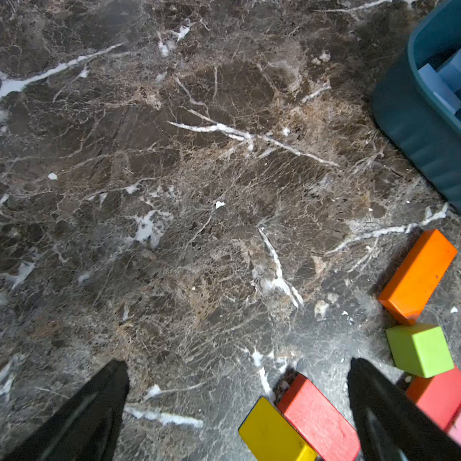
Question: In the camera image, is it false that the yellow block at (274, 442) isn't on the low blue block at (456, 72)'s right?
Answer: No.

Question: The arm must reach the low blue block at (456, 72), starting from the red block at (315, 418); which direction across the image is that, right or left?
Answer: Right.

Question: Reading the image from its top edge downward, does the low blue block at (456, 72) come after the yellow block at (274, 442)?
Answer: No.

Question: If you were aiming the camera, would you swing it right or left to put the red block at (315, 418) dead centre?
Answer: Right.

